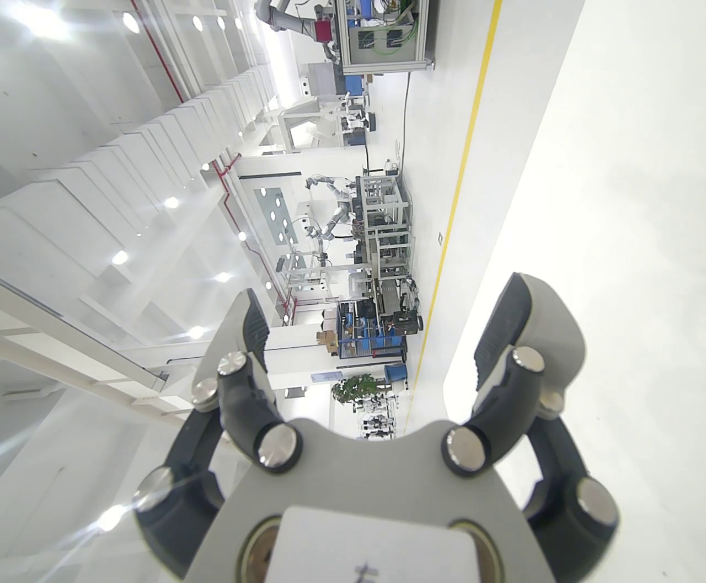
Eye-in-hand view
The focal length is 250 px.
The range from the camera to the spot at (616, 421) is 0.22 metres.
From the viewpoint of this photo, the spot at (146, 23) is 3.65 metres away.
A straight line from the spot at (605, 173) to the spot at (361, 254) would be 4.82 metres long.
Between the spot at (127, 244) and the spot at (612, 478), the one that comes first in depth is the spot at (612, 478).
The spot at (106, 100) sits 3.25 metres from the camera.
